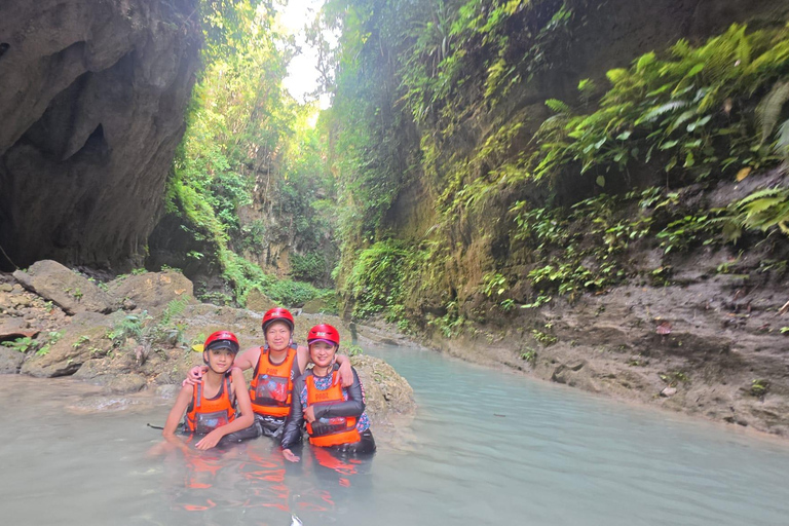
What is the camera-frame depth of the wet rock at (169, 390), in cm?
483.2
